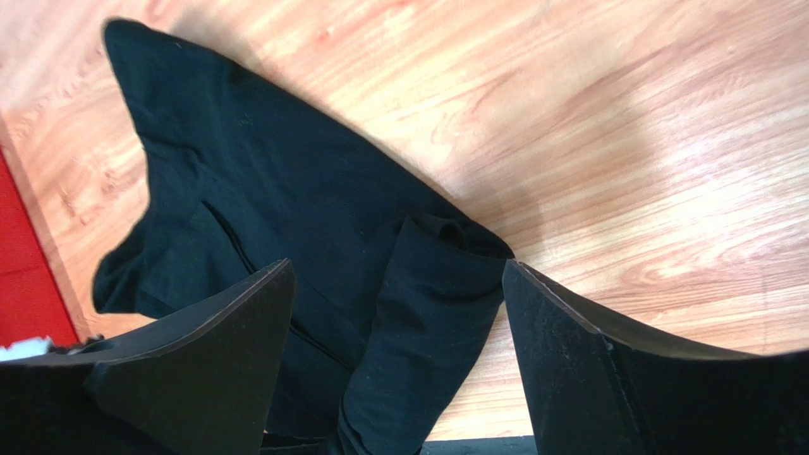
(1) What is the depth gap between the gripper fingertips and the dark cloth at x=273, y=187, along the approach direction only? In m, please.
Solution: 0.11 meters
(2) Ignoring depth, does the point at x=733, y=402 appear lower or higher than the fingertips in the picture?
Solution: lower
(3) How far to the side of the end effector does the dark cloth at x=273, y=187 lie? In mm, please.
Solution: 85 millimeters left
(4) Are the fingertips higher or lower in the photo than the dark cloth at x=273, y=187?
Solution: lower
